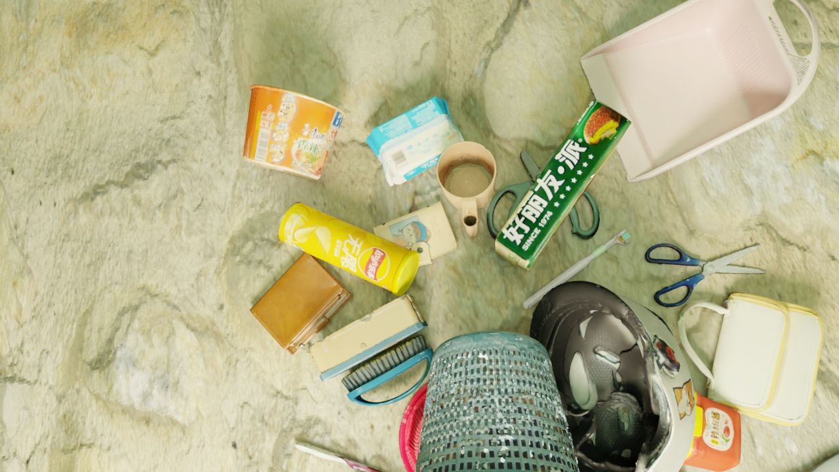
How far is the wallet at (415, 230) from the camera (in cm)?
93.0
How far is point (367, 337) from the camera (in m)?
0.85
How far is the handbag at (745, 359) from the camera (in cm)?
83.0
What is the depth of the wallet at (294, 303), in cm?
93.0
